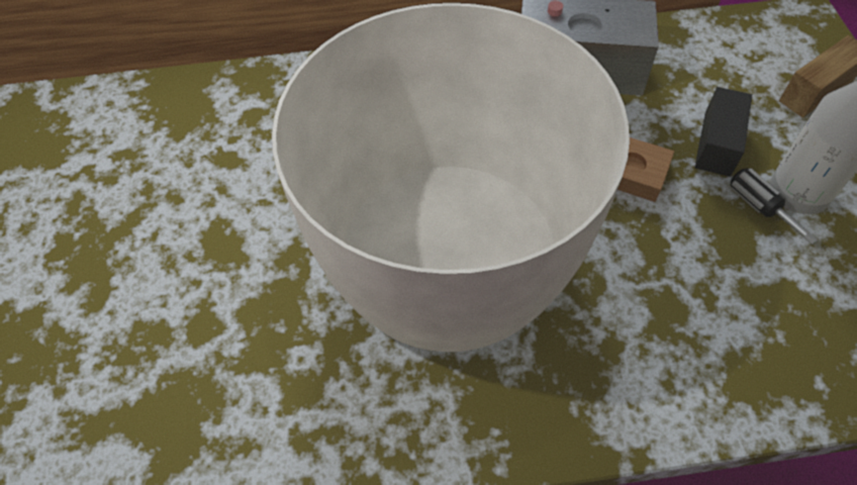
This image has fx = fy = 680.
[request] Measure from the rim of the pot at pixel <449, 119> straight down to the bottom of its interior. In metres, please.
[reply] 0.179
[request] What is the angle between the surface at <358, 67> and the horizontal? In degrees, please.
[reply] 88
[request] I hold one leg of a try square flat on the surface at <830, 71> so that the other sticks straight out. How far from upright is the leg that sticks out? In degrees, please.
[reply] 0
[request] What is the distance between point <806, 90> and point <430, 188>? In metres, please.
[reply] 0.402
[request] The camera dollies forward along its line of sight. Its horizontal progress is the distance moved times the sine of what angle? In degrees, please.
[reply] 32
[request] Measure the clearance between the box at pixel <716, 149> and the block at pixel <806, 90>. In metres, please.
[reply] 0.056
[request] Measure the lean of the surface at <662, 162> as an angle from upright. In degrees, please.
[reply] 90
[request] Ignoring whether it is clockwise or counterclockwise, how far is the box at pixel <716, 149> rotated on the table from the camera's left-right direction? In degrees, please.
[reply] 70
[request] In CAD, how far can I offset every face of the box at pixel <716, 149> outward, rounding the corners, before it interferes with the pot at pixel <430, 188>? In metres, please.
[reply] 0.151
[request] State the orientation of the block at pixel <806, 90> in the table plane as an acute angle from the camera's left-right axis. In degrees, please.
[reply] 37
